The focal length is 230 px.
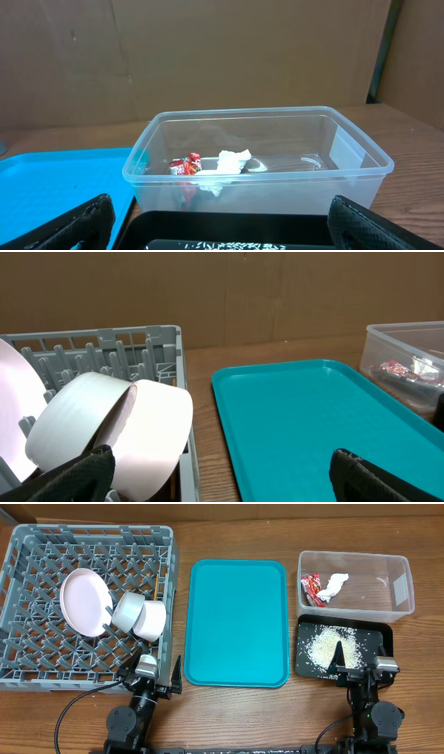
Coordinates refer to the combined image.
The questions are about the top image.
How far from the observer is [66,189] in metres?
0.375

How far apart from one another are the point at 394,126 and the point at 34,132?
34.48 inches

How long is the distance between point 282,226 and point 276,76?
16.25 inches

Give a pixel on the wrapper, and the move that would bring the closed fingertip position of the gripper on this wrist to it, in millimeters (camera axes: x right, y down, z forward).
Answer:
[185, 165], offset (-57, 36, 290)

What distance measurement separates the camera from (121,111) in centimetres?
59.6

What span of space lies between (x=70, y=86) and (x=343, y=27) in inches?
26.84

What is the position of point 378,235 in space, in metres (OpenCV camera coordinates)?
(0.047, 0.033, 0.066)

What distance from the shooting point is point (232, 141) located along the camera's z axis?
0.422 m

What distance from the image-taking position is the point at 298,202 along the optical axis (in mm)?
261

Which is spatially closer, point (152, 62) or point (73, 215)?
point (73, 215)

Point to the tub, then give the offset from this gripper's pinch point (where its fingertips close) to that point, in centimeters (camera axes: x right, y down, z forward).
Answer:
(291, 173), offset (7.6, 1.8, 14.4)

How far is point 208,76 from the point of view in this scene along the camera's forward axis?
568 millimetres

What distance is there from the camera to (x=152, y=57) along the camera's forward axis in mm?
539

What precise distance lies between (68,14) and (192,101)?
0.334 metres

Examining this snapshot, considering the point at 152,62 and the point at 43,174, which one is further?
the point at 152,62

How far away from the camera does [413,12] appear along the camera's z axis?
506 millimetres

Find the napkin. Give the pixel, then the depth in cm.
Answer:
(232, 161), 37.3 cm

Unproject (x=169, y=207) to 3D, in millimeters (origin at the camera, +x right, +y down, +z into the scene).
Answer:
(-62, 101, 273)

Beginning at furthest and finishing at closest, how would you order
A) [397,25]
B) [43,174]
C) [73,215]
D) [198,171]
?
[397,25]
[43,174]
[198,171]
[73,215]

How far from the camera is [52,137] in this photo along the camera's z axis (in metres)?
0.552
